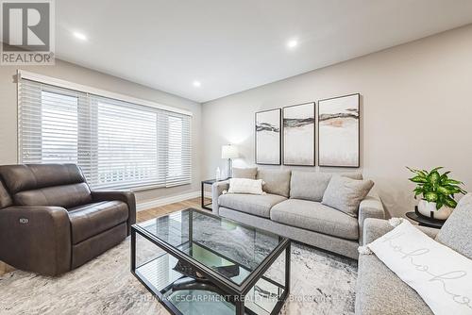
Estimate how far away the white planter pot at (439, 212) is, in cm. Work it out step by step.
Edges: (417, 206), (450, 214)
True span ~ 31.5 cm
Span in pixels = sqrt((450 - 417)**2 + (214 - 206)**2) = 34 px
Focal length ~ 180 px
Distance = focal length * true span / span in pixels = 180 * 31.5 / 34 = 166.8 cm
